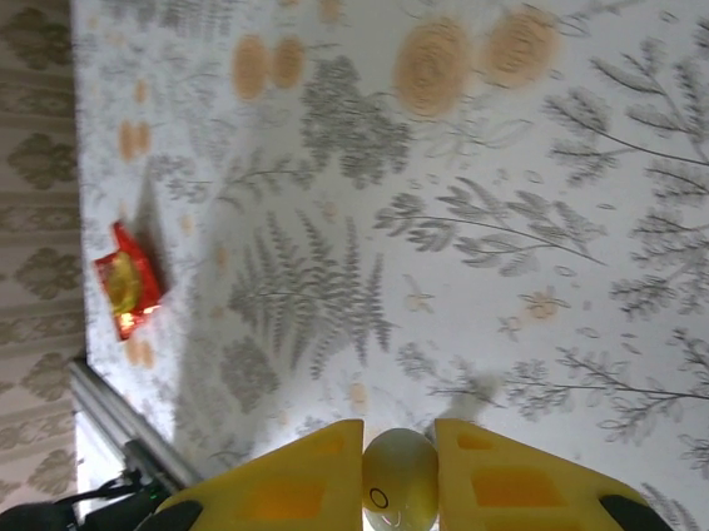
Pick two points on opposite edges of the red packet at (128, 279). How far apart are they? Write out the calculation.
Physical span ≈ 8.2 cm
Opposite edges: (112, 233), (142, 320)
Apparent span = sqrt((142 - 112)^2 + (320 - 233)^2) = 92 px
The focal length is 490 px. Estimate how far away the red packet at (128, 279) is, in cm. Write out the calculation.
Distance = focal length * physical span / apparent span = 490 * 8.2 / 92 = 43.7 cm
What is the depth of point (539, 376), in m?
0.189
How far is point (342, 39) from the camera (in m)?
0.247
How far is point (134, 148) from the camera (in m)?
0.443
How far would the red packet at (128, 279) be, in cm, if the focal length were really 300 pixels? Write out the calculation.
Distance = focal length * physical span / apparent span = 300 * 8.2 / 92 = 26.7 cm
